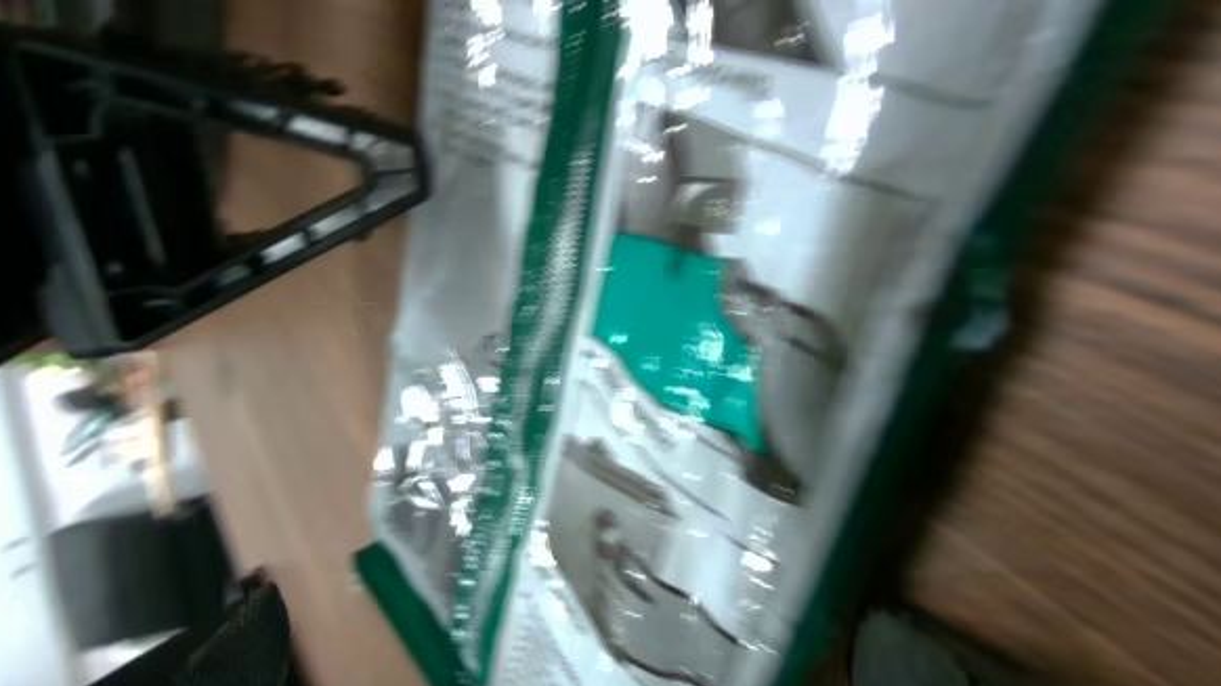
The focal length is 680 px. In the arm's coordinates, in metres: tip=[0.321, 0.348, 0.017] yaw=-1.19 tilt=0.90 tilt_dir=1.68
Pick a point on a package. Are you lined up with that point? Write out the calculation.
Package: at (726, 164)
Spot straight below the gripper: (665, 582)
Offset right in the picture: about 0.007 m
Offset up in the picture: about 0.063 m
Picture right, in the arm's axes = (cos(yaw), sin(yaw)) = (cos(-1.19), sin(-1.19)) = (0.372, -0.928)
Picture up, in the arm's axes = (-sin(yaw), cos(yaw)) = (0.928, 0.372)
Move = offset right * picture right + offset up * picture up = 0.007 * (0.372, -0.928) + 0.063 * (0.928, 0.372) = (0.061, 0.017) m
New position = tip + move = (0.321, 0.348) + (0.061, 0.017) = (0.382, 0.365) m
Distance to move = sqrt(0.061^2 + 0.017^2) = 0.063 m
Lined up (within 0.02 m)? 0.063 >= 0.02, so no
